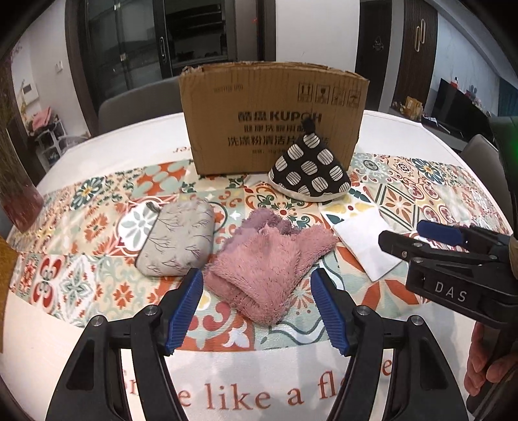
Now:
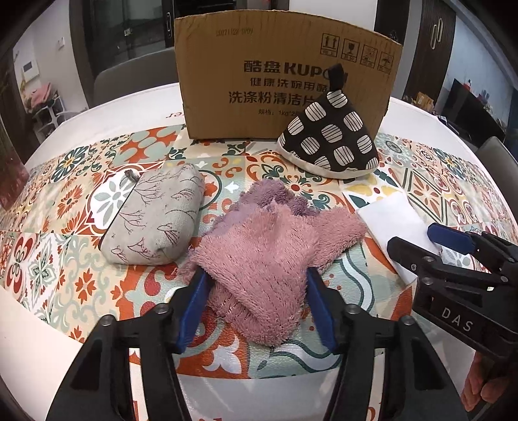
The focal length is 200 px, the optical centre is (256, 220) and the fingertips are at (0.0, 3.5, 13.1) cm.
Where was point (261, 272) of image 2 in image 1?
[260, 274]
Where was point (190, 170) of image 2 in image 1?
[204, 205]
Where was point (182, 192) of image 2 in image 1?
[200, 222]
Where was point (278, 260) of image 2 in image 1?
[271, 267]
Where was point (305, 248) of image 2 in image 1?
[289, 257]
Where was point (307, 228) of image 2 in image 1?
[291, 243]
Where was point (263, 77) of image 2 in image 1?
[253, 124]
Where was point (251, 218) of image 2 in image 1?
[250, 240]
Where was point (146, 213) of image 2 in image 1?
[172, 238]
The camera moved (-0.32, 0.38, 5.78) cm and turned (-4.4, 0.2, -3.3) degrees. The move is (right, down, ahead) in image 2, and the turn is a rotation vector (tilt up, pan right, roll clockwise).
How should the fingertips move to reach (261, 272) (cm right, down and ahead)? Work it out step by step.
Same point in image 1: (260, 274)
Lens distortion: too large to triangulate
Depth by eye ≈ 10.2 cm
Right of the camera = (x - centre x) · depth / focal length = (261 - 256) · 10.2 / 200 = 0.3 cm
Down from the camera = (y - centre y) · depth / focal length = (272 - 220) · 10.2 / 200 = 2.7 cm
Offset = (right, down, depth) - fingertips = (0.3, 2.7, 10.2) - (0.0, 3.5, 13.1) = (0.3, -0.8, -2.9) cm
Is that point where the fingertips would close? maybe
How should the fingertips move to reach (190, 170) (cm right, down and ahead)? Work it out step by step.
Same point in image 1: (204, 205)
Lens distortion: too large to triangulate
Depth by eye ≈ 14.7 cm
Right of the camera ≈ -5.2 cm
Down from the camera ≈ -3.9 cm
Offset = (right, down, depth) - fingertips = (-5.2, -3.9, 14.7) - (0.0, 3.5, 13.1) = (-5.2, -7.4, 1.6) cm
Is that point where the fingertips would close? no
